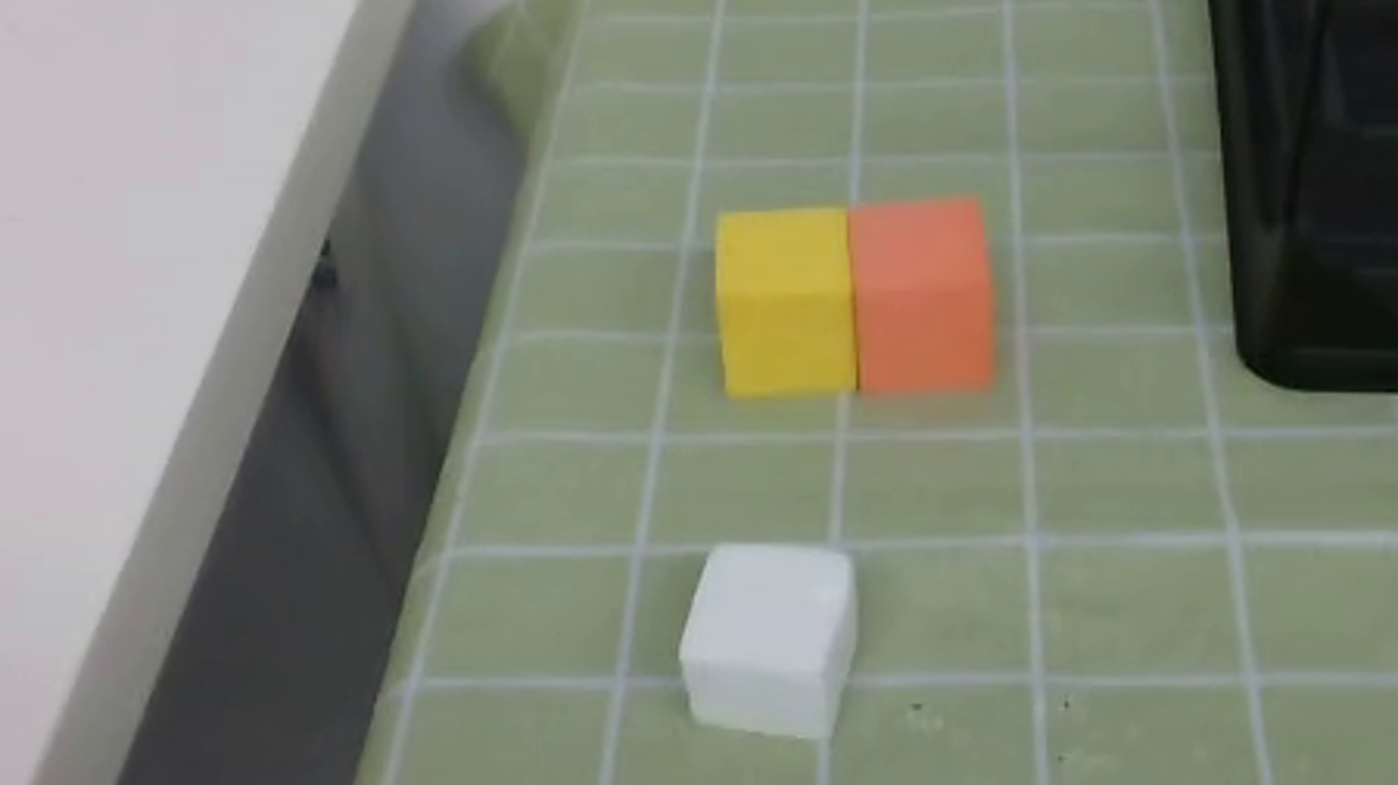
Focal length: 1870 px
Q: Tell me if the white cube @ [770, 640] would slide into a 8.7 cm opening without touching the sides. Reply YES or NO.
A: YES.
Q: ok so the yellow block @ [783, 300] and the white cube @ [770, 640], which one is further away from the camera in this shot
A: The yellow block.
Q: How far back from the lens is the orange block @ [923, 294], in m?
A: 0.490 m.
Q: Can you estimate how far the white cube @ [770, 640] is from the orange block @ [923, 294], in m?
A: 0.117 m.
